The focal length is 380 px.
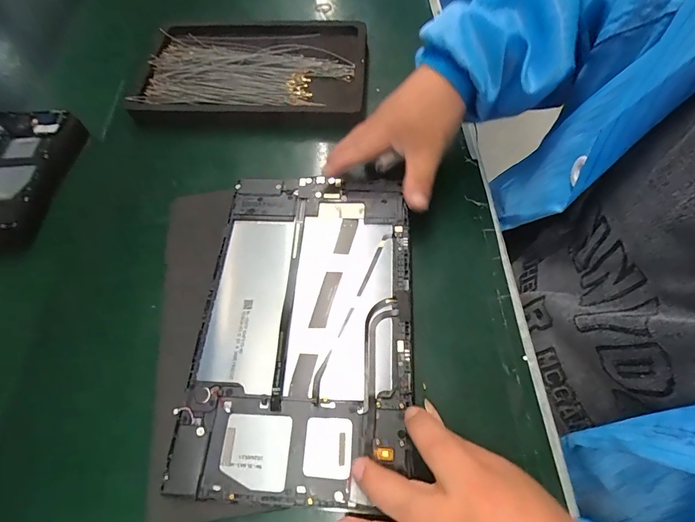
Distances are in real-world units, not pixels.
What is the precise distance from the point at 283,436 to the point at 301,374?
4.0cm

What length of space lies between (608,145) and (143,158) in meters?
0.397

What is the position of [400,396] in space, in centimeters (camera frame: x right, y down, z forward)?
(3.4, 8.8, 24.4)

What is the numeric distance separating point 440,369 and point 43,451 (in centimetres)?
29.5

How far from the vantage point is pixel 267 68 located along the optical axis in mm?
433

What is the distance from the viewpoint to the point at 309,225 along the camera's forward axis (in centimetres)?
31.2

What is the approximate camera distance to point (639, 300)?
0.727 ft

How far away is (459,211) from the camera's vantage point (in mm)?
343

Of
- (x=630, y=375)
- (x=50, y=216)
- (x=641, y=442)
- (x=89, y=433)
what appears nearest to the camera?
(x=641, y=442)

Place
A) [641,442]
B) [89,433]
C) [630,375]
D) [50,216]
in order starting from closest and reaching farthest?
[641,442] → [630,375] → [89,433] → [50,216]

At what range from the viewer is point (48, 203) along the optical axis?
35.7cm

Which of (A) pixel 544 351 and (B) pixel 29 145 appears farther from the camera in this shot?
(B) pixel 29 145

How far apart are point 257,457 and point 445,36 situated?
308mm

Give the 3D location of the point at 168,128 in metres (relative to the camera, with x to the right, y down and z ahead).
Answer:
(-0.188, -0.139, 0.398)

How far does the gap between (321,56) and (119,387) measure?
392mm

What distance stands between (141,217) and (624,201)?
0.387m

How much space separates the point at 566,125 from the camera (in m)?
0.272

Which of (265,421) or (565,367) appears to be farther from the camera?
(565,367)

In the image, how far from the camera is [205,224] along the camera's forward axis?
1.060 feet

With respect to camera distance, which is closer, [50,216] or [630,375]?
[630,375]

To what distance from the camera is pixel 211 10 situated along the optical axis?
1.863 feet

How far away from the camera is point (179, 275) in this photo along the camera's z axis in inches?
12.16

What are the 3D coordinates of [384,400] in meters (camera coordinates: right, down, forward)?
(0.024, 0.090, 0.241)
